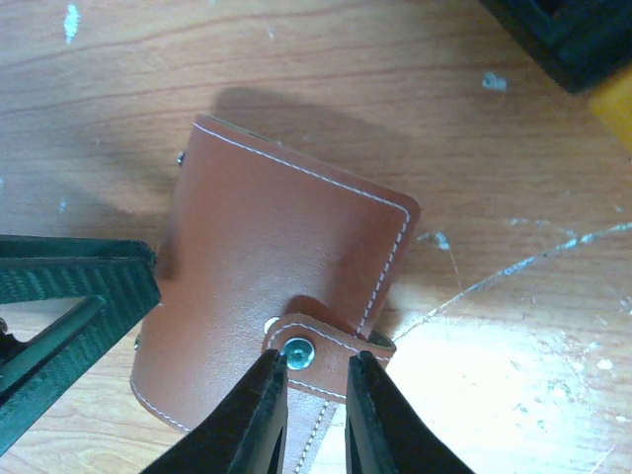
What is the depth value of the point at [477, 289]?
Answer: Around 0.12 m
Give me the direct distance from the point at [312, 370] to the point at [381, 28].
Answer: Around 0.10 m
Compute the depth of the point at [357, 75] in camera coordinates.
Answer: Around 0.12 m
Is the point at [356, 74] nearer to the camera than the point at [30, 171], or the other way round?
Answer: The point at [356, 74]
